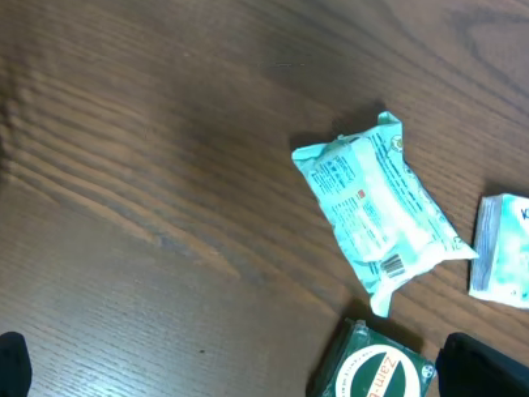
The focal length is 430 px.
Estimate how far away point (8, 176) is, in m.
0.288
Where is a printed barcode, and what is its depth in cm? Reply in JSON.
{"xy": [391, 265], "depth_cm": 27.3}
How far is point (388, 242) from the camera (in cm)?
27.4
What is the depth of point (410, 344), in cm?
29.9
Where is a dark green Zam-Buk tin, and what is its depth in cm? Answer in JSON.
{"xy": [367, 391], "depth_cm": 26.7}
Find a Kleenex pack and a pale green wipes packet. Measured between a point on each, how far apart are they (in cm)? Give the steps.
Kleenex pack: at (521, 225), depth ≈ 28.7 cm
Pale green wipes packet: at (397, 238), depth ≈ 27.2 cm
Gap in the image plane ≈ 9.2 cm
Depth gap = 28.7 − 27.2 = 1.5 cm
Total distance = √(gap in the image plane² + depth gap²) = √(9.2² + 1.5²) = 9.3 cm
